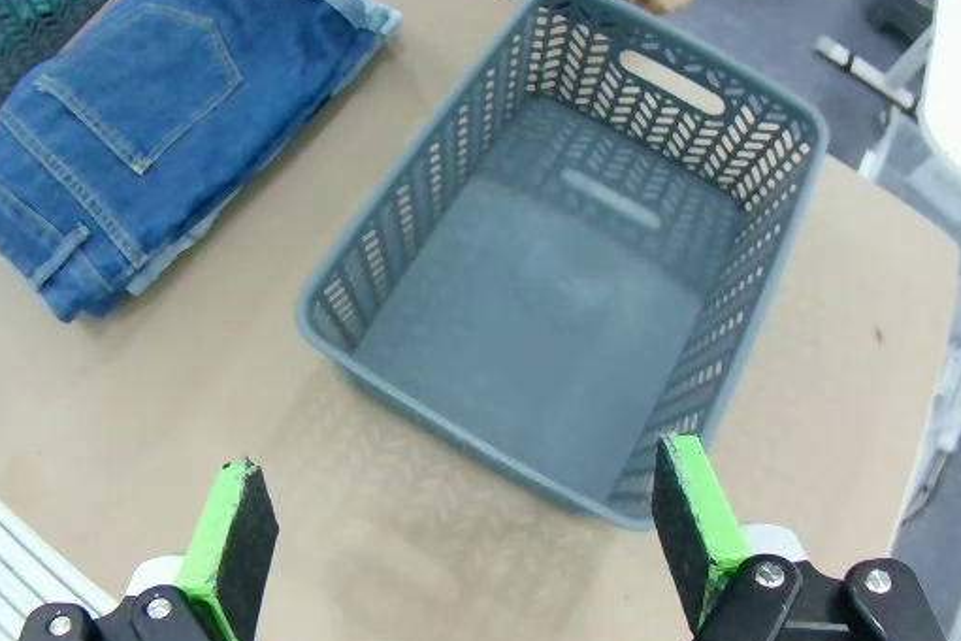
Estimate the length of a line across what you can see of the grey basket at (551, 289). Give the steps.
Real span ≈ 22.2 cm
Edge pixels: (415, 146), (751, 345)
Span in pixels = √((751 - 415)² + (345 - 146)²) = 391 px
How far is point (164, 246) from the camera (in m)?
0.432
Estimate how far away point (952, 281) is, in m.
0.533
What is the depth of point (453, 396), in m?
0.458
